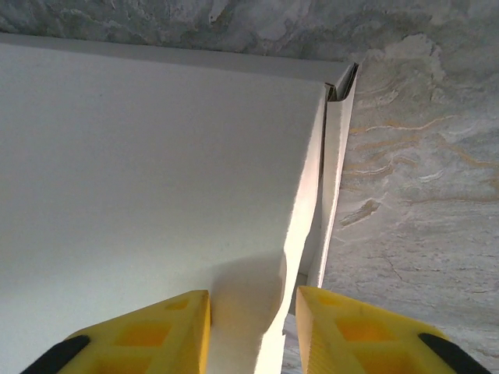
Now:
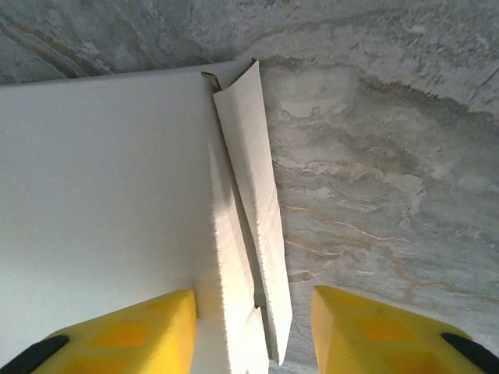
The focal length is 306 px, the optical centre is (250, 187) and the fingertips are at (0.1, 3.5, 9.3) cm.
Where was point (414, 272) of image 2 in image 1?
[486, 153]
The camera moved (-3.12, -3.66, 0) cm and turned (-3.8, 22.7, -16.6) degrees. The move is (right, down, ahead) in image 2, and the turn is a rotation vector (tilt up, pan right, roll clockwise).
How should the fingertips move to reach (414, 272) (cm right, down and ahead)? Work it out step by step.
In image 1: (486, 153)
Lens distortion: small
Without the rotation = (486, 153) rotated by (3.8, -22.7, 16.6) degrees = (336, 182)
Parallax in y = 182 - 272 = -90 px
Pixels from centre = 182 - 187 = -5 px
Depth = (focal length × move down - pixels from centre × move ahead) / parallax = (306 × (-3.66) - (-5) × 0) / (-90) = (-1119.96 - 0) / (-90) = -1119.96 / (-90) = 12.4 cm
Right of the camera = (x - centre x) × depth / focal length = (414 - 250) × 12.4 / 306 = 6.6 cm
Down from the camera = (y - centre y) × depth / focal length = (272 - 187) × 12.4 / 306 = 3.4 cm
Offset = (right, down, depth) - fingertips = (6.6, 3.4, 12.4) - (0.1, 3.5, 9.3) = (6.5, -0.1, 3.1) cm
Is that point where the fingertips would close? no
